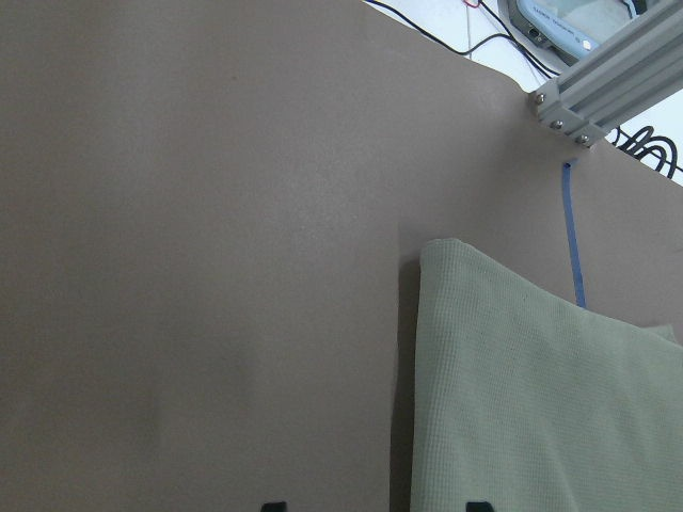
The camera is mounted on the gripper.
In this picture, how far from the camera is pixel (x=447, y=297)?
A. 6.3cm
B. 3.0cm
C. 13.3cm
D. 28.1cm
D
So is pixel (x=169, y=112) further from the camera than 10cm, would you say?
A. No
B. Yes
B
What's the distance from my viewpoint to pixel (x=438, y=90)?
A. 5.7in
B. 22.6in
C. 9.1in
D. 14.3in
D
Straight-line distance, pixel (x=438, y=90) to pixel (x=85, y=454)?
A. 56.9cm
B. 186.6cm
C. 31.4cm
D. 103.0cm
C
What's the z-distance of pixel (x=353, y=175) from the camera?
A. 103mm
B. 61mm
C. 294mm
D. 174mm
C
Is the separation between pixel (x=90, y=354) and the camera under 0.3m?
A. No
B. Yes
B
